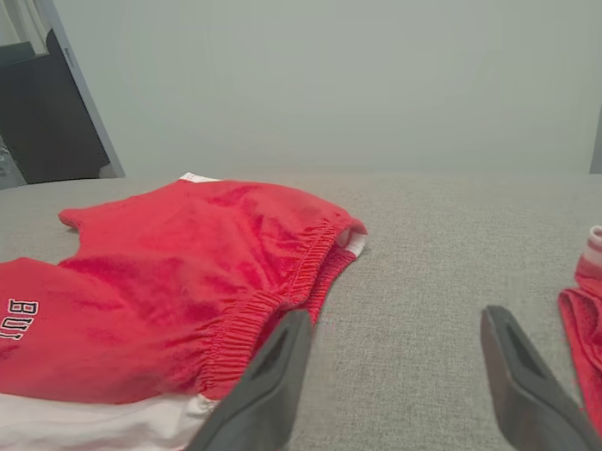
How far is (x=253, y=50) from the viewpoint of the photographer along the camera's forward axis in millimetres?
797

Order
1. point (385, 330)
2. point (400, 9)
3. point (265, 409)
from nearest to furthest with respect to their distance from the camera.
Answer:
point (265, 409) → point (385, 330) → point (400, 9)

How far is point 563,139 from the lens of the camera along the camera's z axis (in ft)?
2.16

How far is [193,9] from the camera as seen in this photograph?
0.80 m

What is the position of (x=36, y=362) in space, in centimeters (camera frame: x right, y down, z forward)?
(-14.8, 7.9, 26.4)

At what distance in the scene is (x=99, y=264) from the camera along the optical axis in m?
0.34

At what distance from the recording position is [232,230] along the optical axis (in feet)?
1.15

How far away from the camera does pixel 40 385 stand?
24.9cm

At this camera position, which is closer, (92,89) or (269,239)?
(269,239)

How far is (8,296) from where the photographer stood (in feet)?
1.10

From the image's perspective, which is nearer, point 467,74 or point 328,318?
point 328,318

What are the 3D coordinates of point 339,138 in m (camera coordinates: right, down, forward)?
(0.073, -0.159, 0.810)

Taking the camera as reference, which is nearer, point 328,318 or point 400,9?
point 328,318

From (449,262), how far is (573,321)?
0.09 m

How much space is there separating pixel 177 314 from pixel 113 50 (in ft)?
2.58

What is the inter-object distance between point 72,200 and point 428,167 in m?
0.53

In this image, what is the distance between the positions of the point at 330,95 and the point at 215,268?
1.968 feet

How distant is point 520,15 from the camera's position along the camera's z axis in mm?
610

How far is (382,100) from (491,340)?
0.71m

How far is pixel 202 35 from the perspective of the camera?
819mm

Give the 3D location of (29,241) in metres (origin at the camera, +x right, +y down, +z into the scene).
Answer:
(-0.248, 0.018, 0.449)

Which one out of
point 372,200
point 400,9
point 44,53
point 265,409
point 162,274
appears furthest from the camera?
point 44,53

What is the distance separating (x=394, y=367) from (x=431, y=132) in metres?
0.60
